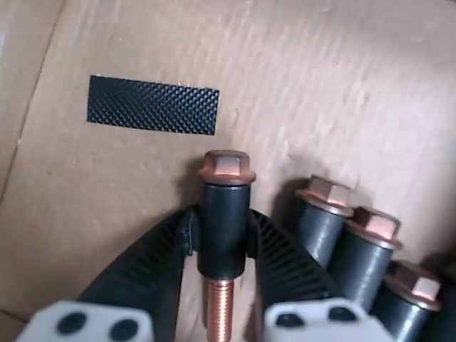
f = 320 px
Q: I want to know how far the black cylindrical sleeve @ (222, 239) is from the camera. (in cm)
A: 11.6 centimetres.
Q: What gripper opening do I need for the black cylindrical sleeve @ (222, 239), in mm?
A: 17 millimetres.
